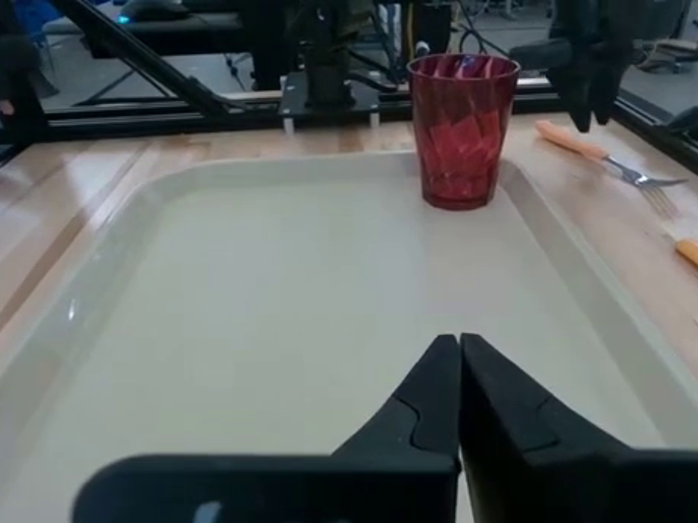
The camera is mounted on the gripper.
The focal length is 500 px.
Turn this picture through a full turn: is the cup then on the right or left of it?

Right.

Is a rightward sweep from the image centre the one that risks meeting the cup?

Yes.

